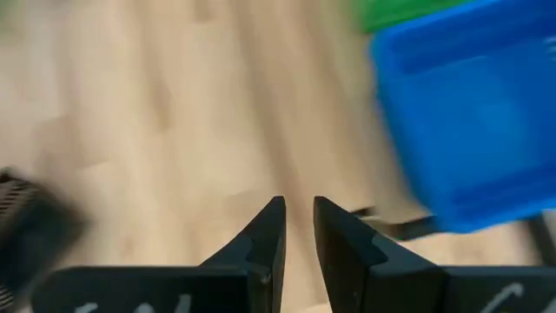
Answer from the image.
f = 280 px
To center on the blue basket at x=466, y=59, the arm must translate right.
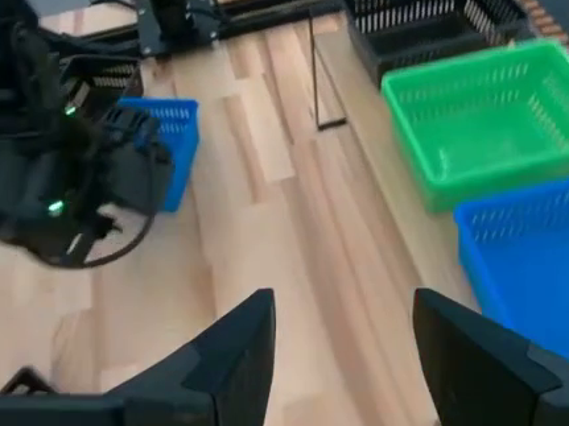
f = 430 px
To center on the green basket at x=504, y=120, the arm must translate right.
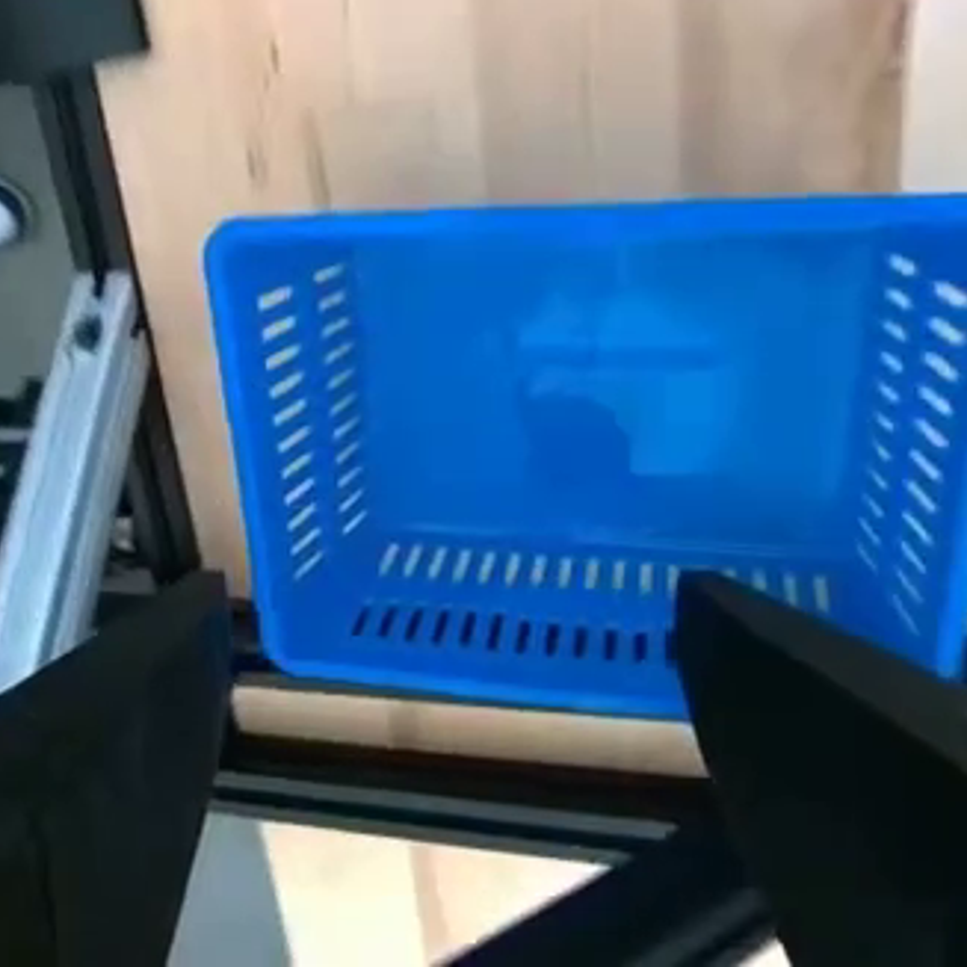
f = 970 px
To center on the blue basket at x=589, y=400, the arm must translate right.
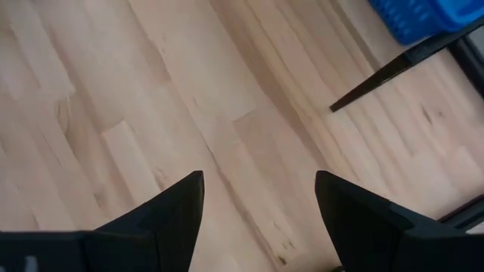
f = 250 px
To center on the blue basket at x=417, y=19, the arm must translate right.
